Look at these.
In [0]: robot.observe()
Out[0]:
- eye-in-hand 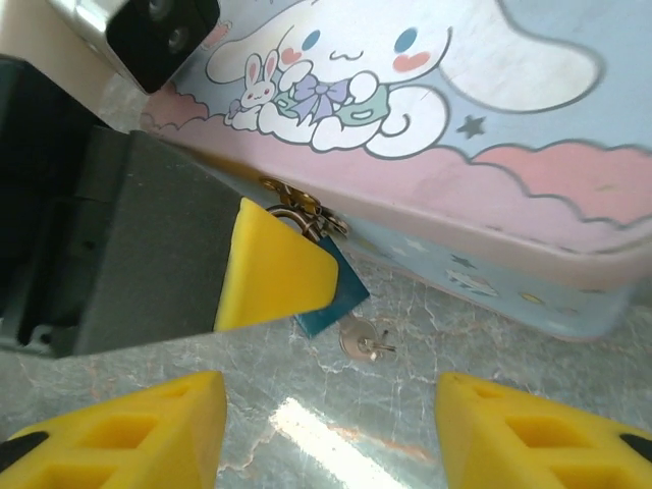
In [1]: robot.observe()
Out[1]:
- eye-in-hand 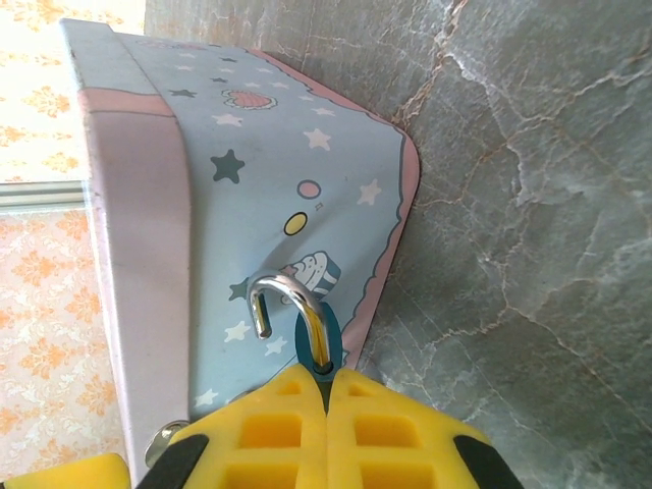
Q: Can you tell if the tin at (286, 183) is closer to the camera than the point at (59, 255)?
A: Yes
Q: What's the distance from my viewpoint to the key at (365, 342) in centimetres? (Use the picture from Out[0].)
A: 19.8
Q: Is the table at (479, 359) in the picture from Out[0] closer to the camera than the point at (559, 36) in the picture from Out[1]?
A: No
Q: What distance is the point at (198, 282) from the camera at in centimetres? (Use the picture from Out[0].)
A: 10.0
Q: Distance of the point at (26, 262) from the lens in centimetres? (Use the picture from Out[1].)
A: 61.6
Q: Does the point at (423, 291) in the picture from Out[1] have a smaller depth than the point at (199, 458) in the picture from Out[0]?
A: No
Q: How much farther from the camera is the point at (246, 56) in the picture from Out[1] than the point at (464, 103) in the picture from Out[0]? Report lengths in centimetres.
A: 7.0
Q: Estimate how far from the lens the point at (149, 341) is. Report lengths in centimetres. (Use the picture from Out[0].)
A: 9.8
